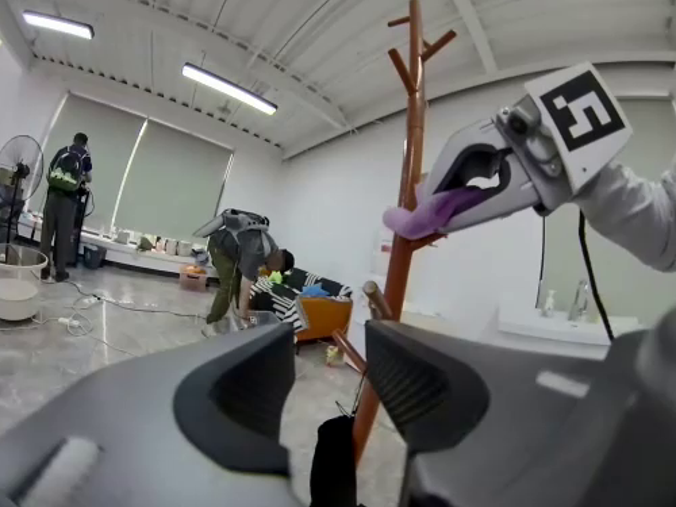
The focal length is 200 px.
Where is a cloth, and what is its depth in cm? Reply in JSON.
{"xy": [434, 211], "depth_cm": 17.2}
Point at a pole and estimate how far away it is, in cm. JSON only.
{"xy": [411, 125], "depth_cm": 31.7}
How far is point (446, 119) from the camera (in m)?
1.71
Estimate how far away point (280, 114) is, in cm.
276.8
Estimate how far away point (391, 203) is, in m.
2.00
